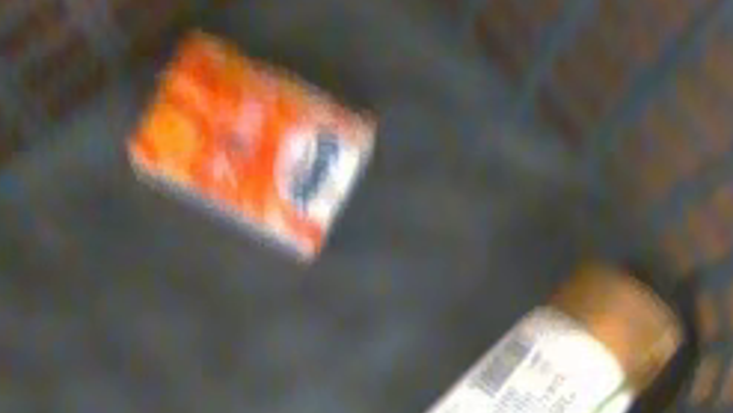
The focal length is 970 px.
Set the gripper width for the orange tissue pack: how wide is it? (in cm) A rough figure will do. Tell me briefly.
It measures about 8 cm.

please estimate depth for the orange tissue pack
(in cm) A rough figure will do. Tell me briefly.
Estimated at 34 cm.

